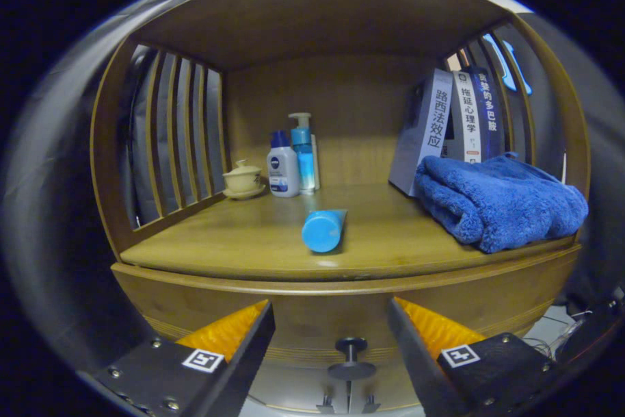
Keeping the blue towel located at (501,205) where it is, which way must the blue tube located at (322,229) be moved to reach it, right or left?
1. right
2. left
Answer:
1
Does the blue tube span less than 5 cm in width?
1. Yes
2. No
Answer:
1
